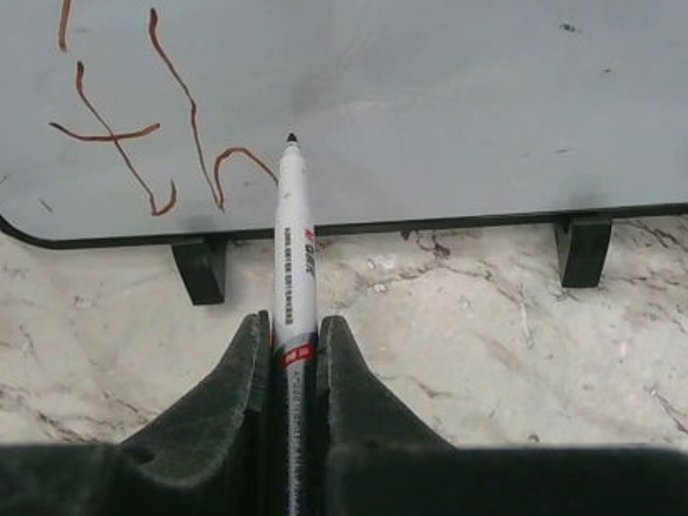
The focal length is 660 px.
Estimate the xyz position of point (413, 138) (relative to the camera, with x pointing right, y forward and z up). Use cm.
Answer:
(2.1, 20.0, 3.7)

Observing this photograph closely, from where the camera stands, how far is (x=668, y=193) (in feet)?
0.70

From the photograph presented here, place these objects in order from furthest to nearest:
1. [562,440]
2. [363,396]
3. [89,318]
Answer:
[89,318], [562,440], [363,396]

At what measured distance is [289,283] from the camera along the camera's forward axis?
14.7cm

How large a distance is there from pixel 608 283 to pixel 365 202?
97mm

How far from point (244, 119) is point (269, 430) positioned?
0.396 ft

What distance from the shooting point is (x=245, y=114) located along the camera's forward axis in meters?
0.20

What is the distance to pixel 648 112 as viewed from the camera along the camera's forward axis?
18.5cm

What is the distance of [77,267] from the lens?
28.0 cm

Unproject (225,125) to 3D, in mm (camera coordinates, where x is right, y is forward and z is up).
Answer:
(-37, 202, 41)

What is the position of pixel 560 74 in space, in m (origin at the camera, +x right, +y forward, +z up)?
(0.059, 0.177, 0.050)

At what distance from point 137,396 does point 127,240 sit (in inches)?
2.50

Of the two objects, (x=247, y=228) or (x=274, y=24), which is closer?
(x=274, y=24)

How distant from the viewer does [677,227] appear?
245mm

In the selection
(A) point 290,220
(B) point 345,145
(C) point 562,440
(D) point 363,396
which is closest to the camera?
(D) point 363,396

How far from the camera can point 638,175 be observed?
20.8cm

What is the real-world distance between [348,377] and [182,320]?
0.17 m

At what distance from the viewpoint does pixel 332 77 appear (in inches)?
7.22

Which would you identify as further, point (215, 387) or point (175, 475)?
point (215, 387)

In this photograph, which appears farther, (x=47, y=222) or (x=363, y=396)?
(x=47, y=222)

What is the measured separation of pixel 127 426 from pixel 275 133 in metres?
0.14

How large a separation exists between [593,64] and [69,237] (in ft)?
0.65

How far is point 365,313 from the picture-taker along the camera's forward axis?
0.26m
